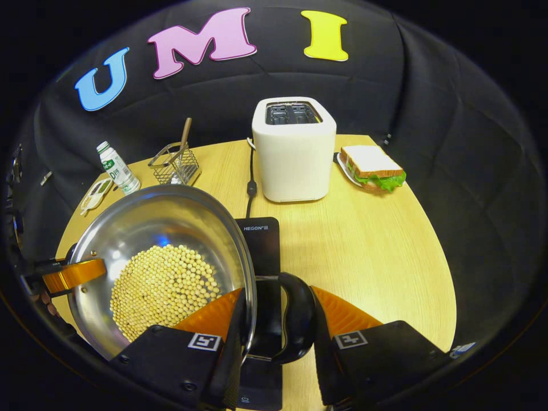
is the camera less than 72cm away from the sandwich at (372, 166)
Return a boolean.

True

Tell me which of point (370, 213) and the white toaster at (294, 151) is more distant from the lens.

Point (370, 213).

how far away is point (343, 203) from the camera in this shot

33cm.

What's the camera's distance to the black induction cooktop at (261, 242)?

24cm.

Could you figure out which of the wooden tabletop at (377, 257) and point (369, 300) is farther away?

The wooden tabletop at (377, 257).

